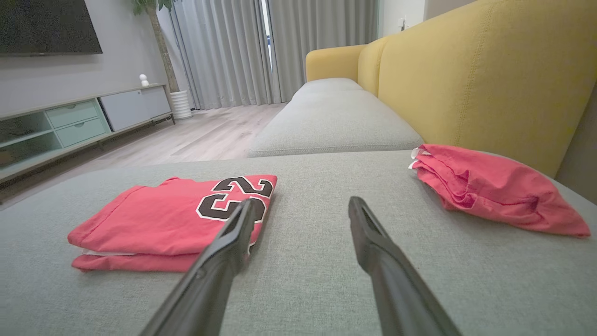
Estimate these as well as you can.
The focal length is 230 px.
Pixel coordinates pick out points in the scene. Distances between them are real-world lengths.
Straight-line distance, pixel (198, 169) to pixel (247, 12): 360 centimeters.
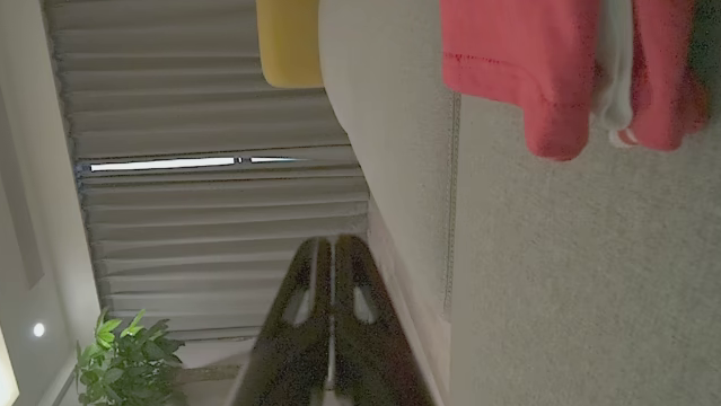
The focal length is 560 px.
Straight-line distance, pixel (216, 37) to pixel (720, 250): 362 centimeters.
